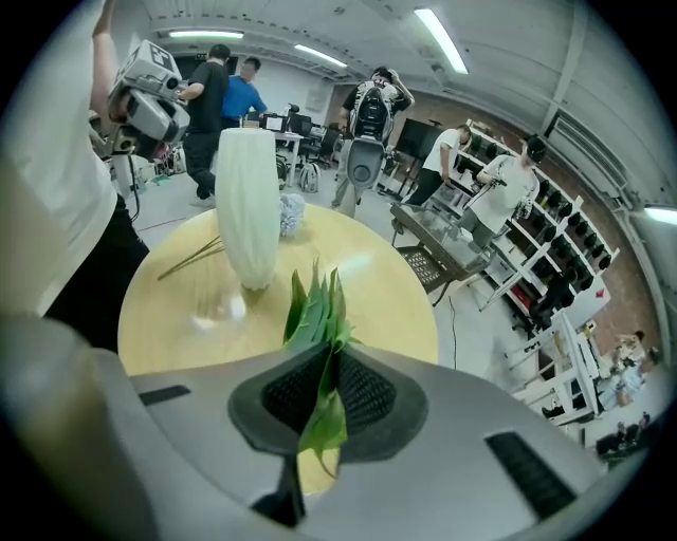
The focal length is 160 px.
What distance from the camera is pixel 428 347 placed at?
0.256m

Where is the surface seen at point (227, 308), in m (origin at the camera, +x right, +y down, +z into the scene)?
(-0.162, 0.065, 0.207)

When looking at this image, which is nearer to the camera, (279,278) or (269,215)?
(269,215)

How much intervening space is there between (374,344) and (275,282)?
0.637 ft

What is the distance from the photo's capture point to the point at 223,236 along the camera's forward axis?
155mm

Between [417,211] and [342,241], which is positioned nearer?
[342,241]

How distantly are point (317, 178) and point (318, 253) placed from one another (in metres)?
2.266

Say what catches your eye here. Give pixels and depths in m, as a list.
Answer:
- white vase [245,201]: 0.127 m

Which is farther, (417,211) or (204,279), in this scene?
(417,211)

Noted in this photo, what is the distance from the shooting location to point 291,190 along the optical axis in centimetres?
221.1

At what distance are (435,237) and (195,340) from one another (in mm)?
994

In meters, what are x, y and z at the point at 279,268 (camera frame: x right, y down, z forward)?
(-0.105, 0.009, 0.283)

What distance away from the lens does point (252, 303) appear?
22.4 cm

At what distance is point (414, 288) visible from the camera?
350 millimetres

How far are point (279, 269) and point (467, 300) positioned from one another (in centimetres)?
217.4

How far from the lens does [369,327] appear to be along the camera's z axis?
0.840 ft

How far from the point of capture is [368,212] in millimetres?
2446

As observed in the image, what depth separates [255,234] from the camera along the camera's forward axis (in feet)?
0.512
